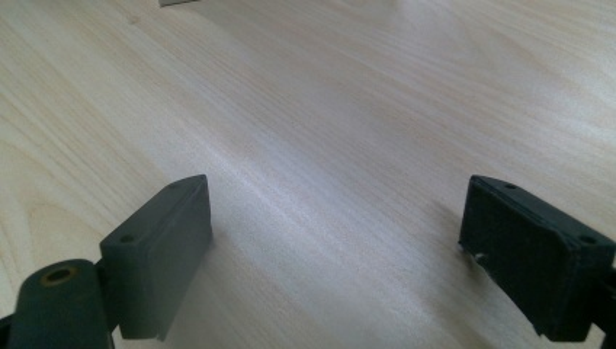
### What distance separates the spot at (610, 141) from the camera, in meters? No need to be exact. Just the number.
0.12

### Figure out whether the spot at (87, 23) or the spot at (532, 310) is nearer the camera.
spot at (532, 310)

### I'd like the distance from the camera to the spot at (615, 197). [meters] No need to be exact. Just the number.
0.11

